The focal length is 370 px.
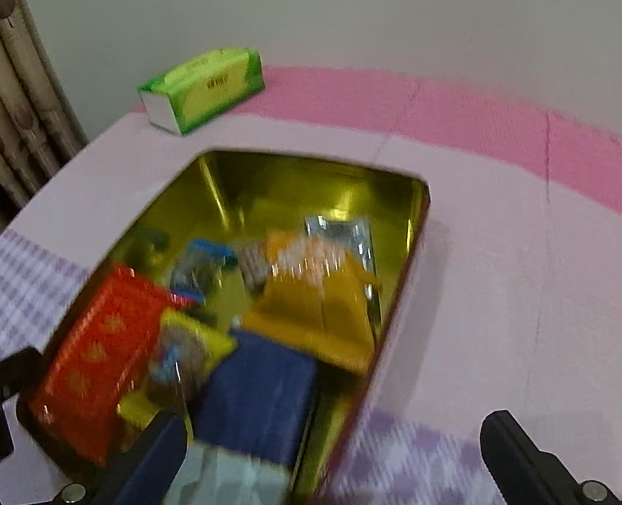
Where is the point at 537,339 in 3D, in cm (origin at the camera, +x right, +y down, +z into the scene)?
(13.3, 4.7, 18.2)

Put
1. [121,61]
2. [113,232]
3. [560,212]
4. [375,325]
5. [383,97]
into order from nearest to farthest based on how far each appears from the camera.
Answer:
[375,325], [560,212], [113,232], [383,97], [121,61]

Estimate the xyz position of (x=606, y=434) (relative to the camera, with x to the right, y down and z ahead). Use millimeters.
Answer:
(164, 94, 135)

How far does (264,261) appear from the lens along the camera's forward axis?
8.58 inches

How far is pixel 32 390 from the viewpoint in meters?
0.155

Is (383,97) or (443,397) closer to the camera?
(443,397)

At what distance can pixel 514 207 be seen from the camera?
0.256 metres

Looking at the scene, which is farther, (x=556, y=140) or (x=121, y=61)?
(x=121, y=61)

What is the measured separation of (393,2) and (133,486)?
18.91 inches

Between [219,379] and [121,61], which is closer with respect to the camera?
[219,379]

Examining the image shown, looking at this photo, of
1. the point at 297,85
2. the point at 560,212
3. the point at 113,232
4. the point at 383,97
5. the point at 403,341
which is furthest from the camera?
the point at 297,85

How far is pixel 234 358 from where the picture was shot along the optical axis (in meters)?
0.161

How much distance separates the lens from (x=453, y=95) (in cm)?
38.3

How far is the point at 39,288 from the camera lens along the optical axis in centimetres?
27.2

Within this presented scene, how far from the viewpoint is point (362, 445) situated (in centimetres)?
16.1

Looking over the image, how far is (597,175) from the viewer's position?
275 mm

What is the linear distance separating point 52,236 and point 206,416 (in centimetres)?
30.3

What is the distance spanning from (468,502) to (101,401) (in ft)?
0.620

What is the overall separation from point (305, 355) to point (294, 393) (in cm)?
1.8

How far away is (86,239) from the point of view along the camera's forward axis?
0.993ft

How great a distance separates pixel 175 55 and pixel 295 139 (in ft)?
1.318

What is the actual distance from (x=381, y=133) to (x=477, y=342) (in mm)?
227

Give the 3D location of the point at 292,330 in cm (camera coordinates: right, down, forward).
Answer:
(-0.8, 3.5, 16.4)
